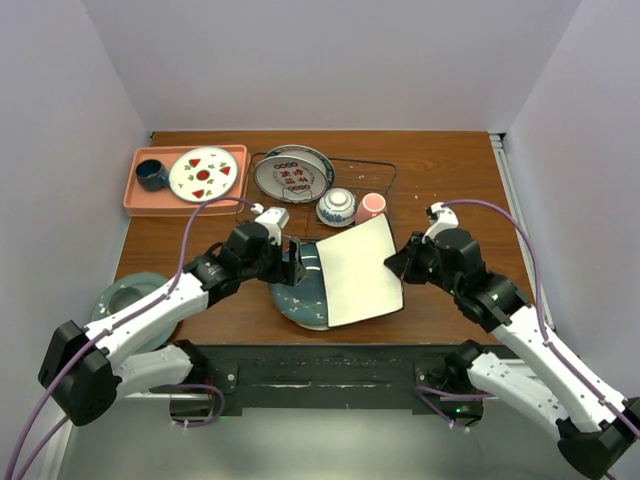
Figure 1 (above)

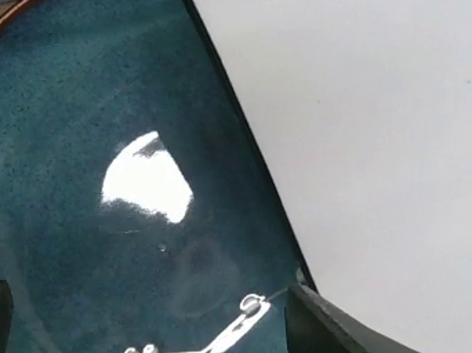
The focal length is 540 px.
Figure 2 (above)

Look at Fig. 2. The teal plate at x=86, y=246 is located 2.9 inches from the end effector's fingertips.
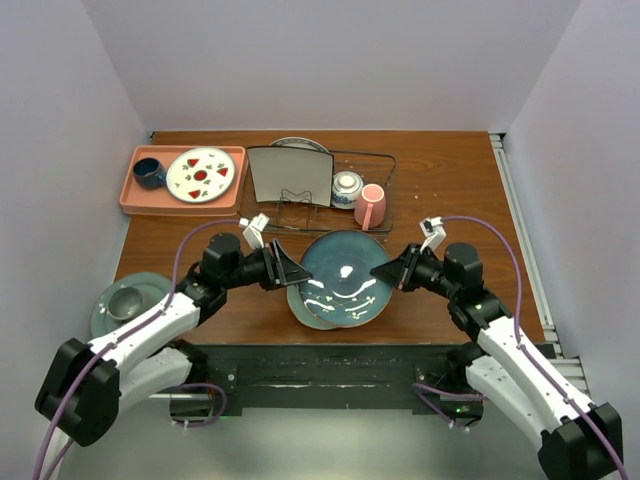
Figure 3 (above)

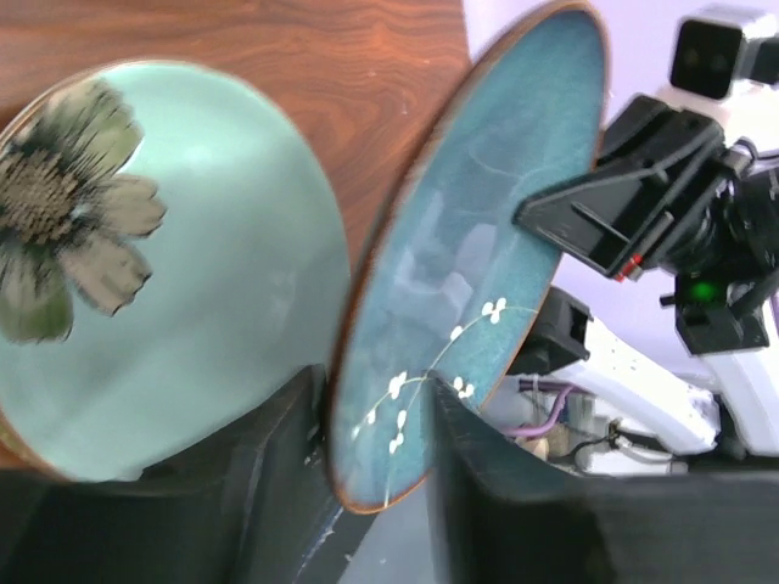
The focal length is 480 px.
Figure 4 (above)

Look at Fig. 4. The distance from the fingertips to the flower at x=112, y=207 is 5.2 inches.
